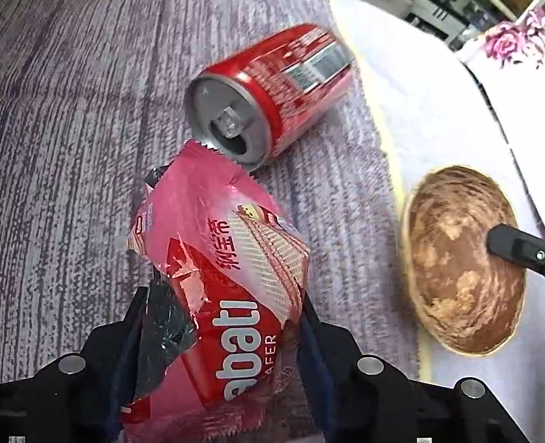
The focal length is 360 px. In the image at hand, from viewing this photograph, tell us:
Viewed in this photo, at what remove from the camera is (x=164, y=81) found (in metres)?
0.198

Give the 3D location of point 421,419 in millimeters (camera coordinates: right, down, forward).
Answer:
(35, 44, 68)

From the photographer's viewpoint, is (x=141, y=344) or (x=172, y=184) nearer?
(x=141, y=344)

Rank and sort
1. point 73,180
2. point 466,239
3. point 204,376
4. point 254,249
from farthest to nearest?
point 466,239 → point 73,180 → point 254,249 → point 204,376

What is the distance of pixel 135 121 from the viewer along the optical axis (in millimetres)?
180

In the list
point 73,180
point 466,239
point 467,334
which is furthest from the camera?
point 466,239

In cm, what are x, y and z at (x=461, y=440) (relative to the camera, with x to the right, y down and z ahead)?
(4.2, 4.6, 5.8)

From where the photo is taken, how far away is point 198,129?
0.618 feet

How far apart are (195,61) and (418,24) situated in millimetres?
1496

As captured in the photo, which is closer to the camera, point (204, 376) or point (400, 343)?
point (204, 376)

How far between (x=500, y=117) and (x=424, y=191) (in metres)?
0.641

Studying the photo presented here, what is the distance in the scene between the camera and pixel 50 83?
0.165 m

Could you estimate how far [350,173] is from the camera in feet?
0.763

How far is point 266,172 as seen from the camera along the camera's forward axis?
0.203m

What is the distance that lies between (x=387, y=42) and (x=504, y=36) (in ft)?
1.885

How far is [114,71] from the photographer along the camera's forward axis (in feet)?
0.611

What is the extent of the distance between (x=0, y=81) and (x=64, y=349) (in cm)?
15.3

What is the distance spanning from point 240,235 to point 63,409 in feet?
0.225

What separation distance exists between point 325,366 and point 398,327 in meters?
0.140

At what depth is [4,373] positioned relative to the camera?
0.356ft

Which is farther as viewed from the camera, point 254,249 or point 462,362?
point 462,362

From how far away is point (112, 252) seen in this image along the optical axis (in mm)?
150

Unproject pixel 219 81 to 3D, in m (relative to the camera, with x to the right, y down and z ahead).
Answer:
(-0.022, -0.063, 0.153)
